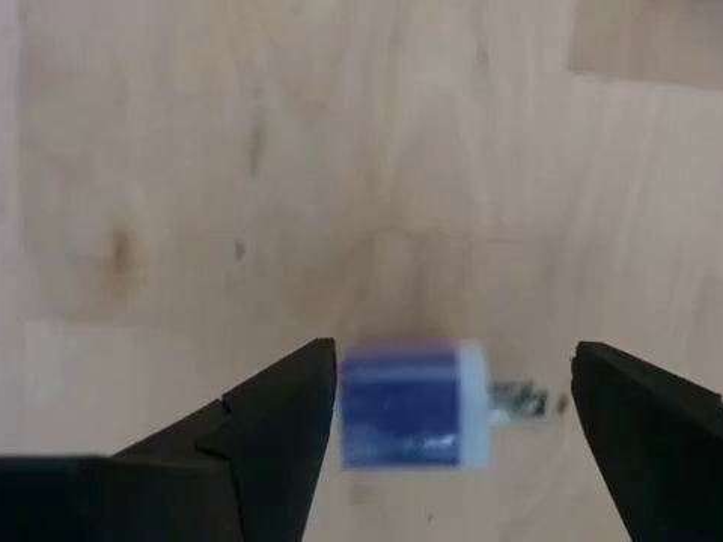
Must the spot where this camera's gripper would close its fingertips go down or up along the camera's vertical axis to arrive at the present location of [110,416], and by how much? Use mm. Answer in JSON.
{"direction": "down", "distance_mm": 21}

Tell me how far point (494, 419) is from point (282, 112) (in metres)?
0.102

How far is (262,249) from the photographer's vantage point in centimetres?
13.2

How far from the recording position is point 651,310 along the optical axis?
0.130m

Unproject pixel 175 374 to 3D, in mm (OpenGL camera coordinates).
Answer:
(-51, -28, -138)

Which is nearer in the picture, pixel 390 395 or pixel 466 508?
pixel 390 395

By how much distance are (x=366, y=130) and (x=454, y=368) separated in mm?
64

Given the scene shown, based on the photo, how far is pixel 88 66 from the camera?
126 millimetres

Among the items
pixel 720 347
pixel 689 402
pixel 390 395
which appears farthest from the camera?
pixel 720 347

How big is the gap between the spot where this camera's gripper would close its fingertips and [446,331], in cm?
2.6

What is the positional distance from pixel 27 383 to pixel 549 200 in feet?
0.493

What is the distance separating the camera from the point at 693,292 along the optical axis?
128 millimetres

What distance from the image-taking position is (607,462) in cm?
8.6

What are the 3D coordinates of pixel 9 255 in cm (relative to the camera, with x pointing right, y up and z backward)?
(-9.1, 0.4, -13.5)

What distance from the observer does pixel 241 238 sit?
0.132 meters

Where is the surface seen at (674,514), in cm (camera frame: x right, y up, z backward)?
(4.6, -3.6, -6.7)

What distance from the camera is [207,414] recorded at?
70 millimetres

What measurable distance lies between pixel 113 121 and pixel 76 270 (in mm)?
40

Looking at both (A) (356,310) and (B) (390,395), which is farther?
(A) (356,310)

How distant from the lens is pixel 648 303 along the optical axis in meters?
0.130

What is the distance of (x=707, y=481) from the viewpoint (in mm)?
60

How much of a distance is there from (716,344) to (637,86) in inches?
2.99

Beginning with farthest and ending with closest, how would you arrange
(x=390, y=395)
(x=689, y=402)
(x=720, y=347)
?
1. (x=720, y=347)
2. (x=390, y=395)
3. (x=689, y=402)

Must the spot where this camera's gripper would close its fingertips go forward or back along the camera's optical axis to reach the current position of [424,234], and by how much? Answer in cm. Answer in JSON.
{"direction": "forward", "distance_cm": 2.2}

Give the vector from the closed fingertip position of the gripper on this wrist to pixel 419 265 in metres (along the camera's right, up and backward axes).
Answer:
(-0.004, 0.021, -0.023)
